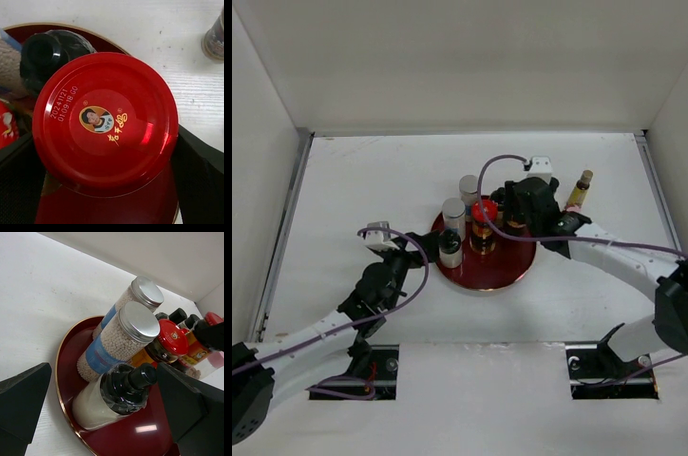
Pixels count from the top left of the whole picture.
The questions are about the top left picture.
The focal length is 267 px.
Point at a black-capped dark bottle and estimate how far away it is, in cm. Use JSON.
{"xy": [46, 55], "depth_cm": 15.6}
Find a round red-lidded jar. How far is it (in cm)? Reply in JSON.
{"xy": [103, 113], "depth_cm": 11.8}
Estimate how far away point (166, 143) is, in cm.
11.4
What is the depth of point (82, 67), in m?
0.123
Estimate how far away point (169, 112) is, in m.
0.118
